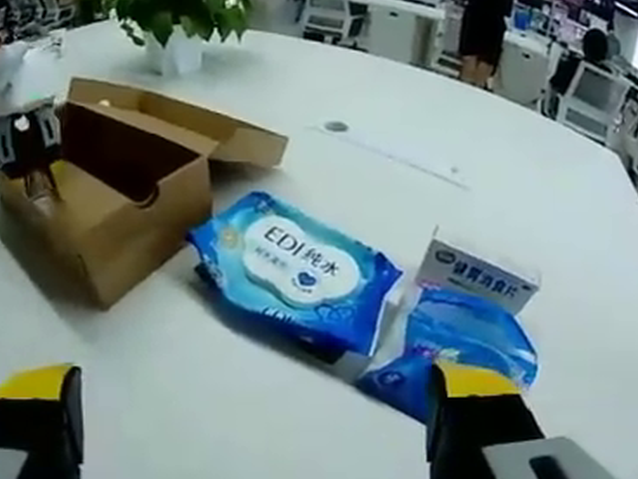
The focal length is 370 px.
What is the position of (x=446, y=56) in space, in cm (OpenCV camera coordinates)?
(115.1, -150.7, 270.7)

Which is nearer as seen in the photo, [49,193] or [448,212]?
[49,193]

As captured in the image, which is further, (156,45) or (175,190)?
(156,45)

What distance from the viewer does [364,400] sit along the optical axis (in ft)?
0.878

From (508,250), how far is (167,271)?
0.402 m

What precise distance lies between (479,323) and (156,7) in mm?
786

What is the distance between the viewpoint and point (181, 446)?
0.712 ft

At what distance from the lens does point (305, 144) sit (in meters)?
0.552

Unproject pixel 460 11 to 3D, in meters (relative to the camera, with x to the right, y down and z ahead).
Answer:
(1.218, -1.749, 2.346)

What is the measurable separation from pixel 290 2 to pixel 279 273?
5.331 metres

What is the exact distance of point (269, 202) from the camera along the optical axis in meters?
0.366

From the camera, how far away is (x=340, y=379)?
0.280 metres

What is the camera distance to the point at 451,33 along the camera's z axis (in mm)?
2569

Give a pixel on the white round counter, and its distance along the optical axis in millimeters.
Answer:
(217, 443), 225 millimeters

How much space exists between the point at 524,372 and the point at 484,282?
0.350ft

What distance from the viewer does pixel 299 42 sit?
108.4cm

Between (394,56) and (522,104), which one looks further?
(394,56)

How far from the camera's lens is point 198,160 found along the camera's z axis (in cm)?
32.2
